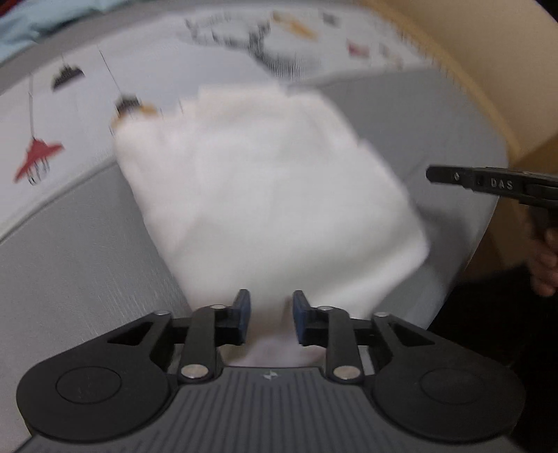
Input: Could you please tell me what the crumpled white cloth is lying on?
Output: The crumpled white cloth is lying on a grey, patterned fabric surface.
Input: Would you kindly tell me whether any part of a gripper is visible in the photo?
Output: Yes, black gripper parts are visible at the bottom of the photo.
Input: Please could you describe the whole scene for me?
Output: A crumpled piece of white cloth is spread out on a grey fabric surface decorated with a printed pattern in white, red and black. Black gripper parts reach in from the bottom edge, and another dark mechanical part with a narrow tip is at the right. A brownish area is visible beyond the fabric in the upper right.
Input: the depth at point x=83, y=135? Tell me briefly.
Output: Close to 22.5 cm.
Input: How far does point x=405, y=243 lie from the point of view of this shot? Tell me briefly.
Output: Around 19.7 cm.
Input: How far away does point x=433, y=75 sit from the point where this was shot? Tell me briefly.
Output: 54.4 cm from the camera.
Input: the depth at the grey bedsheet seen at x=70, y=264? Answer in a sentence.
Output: I'd estimate 18.0 cm.
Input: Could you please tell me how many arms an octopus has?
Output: An octopus has eight arms.
